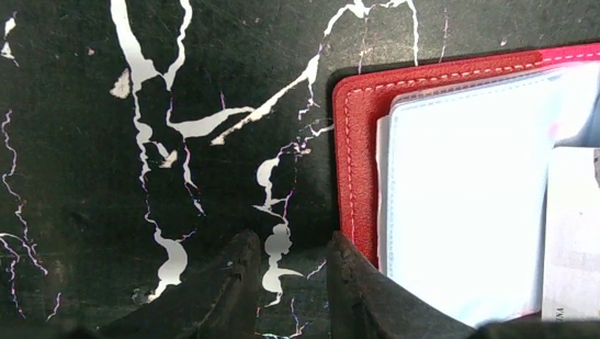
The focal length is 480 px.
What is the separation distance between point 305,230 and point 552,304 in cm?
8.9

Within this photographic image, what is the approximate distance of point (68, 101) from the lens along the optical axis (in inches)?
4.70

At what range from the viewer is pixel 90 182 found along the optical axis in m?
0.132

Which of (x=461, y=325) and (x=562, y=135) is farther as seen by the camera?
(x=562, y=135)

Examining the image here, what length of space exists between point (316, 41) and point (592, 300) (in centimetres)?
12.2

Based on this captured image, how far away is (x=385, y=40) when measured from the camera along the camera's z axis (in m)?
0.123

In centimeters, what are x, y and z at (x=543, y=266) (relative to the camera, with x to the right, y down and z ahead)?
(8.1, 3.2, 15.6)

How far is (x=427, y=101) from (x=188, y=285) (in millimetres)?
76

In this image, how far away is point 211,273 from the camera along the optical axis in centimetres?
10.6

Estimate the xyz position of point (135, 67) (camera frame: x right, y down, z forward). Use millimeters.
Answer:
(-41, -25, 118)

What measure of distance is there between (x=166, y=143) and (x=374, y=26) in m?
0.063

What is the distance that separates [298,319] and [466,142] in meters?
0.087

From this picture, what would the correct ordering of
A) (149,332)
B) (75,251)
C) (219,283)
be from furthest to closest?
(75,251), (219,283), (149,332)

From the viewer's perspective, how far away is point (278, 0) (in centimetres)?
11.4

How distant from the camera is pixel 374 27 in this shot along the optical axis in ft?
0.396

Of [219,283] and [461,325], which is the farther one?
[219,283]

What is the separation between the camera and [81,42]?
11.3 centimetres

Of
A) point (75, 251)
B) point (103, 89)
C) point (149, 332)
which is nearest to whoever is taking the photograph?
point (149, 332)

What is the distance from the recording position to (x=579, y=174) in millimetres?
137

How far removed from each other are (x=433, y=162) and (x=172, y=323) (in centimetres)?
8.6

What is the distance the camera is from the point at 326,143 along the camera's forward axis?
13.5 centimetres

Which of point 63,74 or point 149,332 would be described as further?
point 63,74

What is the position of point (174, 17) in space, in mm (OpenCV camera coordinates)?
(-30, -36, 113)
